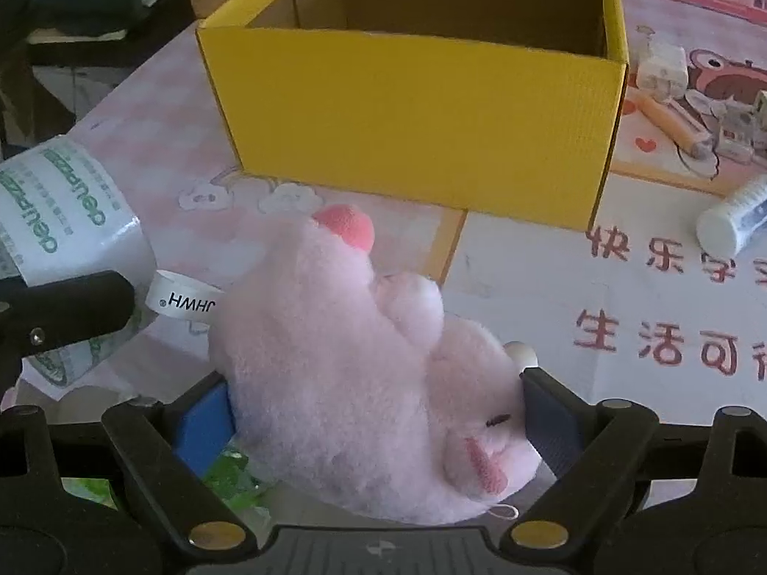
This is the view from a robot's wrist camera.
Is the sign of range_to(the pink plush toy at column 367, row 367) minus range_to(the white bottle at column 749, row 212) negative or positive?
negative

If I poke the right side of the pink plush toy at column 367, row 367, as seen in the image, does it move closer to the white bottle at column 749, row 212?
no

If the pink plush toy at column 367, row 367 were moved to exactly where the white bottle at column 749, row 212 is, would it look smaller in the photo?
yes

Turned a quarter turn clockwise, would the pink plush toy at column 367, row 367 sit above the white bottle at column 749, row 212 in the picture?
yes

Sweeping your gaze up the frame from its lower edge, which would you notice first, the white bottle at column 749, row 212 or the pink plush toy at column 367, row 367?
the pink plush toy

